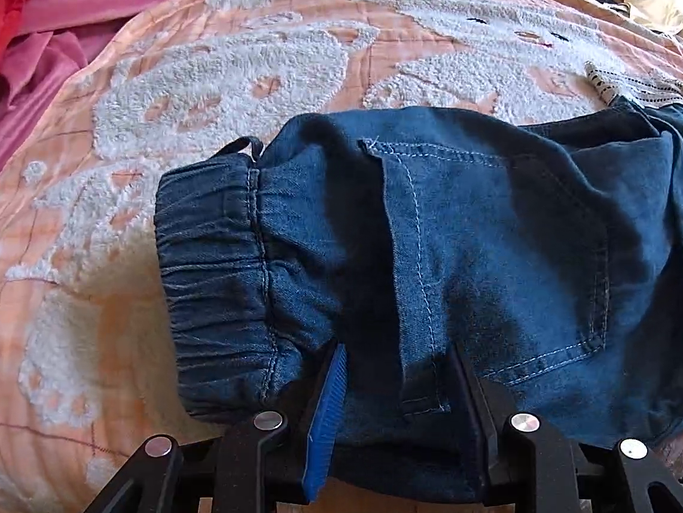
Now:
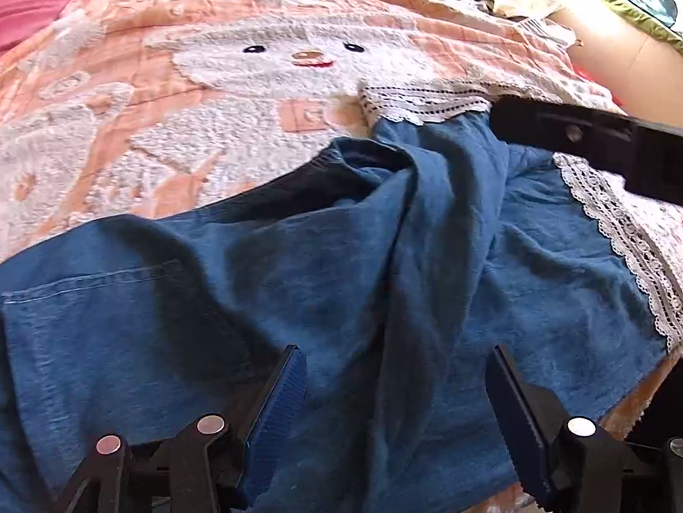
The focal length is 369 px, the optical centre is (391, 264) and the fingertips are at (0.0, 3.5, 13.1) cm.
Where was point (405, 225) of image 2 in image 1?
[676, 170]
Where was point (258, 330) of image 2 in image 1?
[618, 216]
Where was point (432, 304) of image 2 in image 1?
out of view
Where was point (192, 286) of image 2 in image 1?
[552, 177]
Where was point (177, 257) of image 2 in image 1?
[531, 152]
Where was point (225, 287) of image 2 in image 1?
[587, 180]
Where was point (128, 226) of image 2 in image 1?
[467, 117]
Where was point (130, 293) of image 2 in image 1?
[487, 175]
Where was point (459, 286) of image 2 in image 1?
out of view
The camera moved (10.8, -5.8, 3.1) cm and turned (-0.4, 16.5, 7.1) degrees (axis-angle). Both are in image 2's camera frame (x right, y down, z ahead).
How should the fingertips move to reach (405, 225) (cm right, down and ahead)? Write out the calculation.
Same point in image 1: (676, 170)
Lens distortion: too large to triangulate
Estimated depth ≈ 19.0 cm
Right of the camera = (x - centre x) * depth / focal length = (405 - 391) * 19.0 / 369 = 0.7 cm
Down from the camera = (y - centre y) * depth / focal length = (225 - 264) * 19.0 / 369 = -2.0 cm
Offset = (right, down, depth) - fingertips = (0.7, -2.0, 19.0) - (0.0, 3.5, 13.1) = (0.7, -5.5, 5.9) cm
If I closed now, would that point be between the fingertips? no
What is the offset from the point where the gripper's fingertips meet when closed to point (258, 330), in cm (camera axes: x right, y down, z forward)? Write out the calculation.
Same point in image 1: (618, 216)
Lens distortion: too large to triangulate
Estimated depth ≈ 14.1 cm
Right of the camera ≈ -5.4 cm
Down from the camera ≈ 2.7 cm
Offset = (right, down, depth) - fingertips = (-5.4, 2.7, 14.1) - (0.0, 3.5, 13.1) = (-5.4, -0.8, 1.0) cm
If I closed now, would that point be between the fingertips? no
